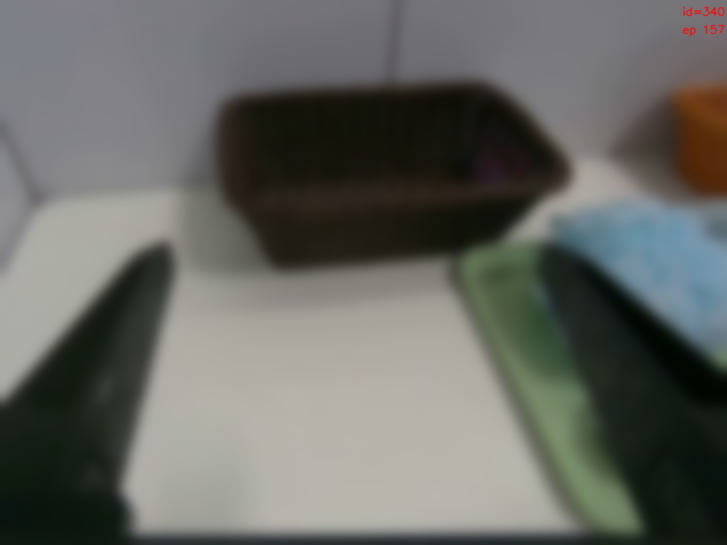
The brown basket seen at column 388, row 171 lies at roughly 22.6 inches from the camera.
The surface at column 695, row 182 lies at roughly 23.4 inches from the camera.
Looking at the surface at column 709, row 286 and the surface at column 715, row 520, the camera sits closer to the surface at column 715, row 520.
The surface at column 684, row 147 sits 23.4 inches from the camera.
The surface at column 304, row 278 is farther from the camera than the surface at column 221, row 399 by 3.8 inches.
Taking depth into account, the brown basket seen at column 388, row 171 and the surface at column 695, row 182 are 13.7 inches apart.
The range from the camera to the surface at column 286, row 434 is 13.3 inches.
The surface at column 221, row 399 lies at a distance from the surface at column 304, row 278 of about 5.5 inches.
